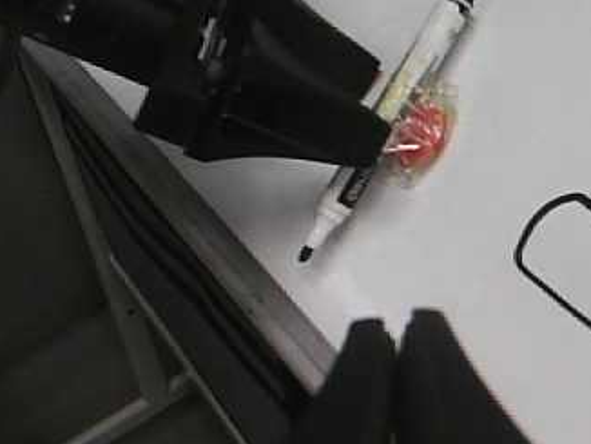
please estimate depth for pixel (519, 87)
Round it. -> Its depth is about 0.37 meters.
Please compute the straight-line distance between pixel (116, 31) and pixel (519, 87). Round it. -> Around 0.17 meters.
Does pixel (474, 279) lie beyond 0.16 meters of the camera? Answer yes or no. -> Yes
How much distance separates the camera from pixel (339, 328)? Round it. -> It's roughly 0.39 meters from the lens.
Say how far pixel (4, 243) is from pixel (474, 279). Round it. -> It's about 0.95 meters.
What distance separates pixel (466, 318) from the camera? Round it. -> Looks like 0.36 meters.
